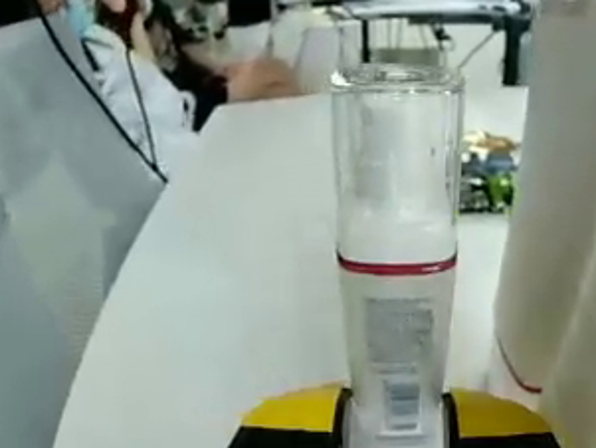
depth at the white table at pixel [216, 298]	217mm
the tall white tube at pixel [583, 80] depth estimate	70mm
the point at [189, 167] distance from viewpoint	381mm
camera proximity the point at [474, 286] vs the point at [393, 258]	The point at [393, 258]
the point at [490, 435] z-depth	77mm
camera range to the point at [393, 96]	72mm
